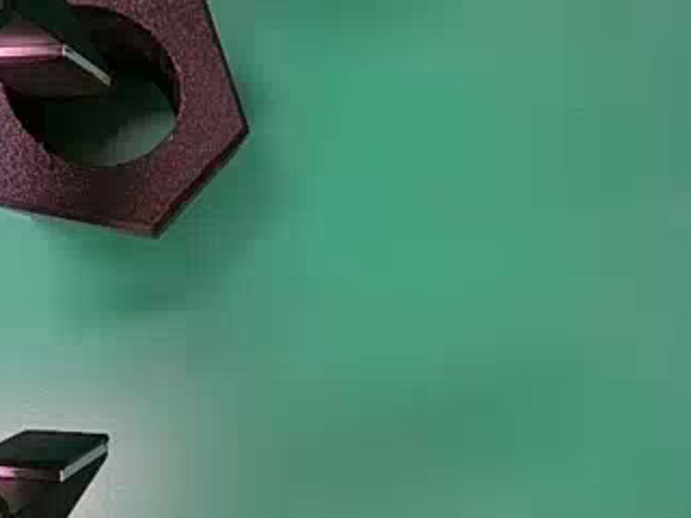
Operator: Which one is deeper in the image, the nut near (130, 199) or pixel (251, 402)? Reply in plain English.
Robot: As for pixel (251, 402) and the nut near (130, 199), the farther away is pixel (251, 402).
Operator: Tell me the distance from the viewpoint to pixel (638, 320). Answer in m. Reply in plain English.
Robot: From the lens, pixel (638, 320) is about 0.303 m away.
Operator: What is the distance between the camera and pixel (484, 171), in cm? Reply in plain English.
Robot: In this image, the depth of pixel (484, 171) is roughly 25.9 cm.
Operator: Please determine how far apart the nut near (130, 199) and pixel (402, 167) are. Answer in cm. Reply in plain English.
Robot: Straight-line distance, the nut near (130, 199) to pixel (402, 167): 13.8 cm.
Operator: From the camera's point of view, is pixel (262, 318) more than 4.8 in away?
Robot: yep
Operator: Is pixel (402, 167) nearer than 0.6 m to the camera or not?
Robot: yep
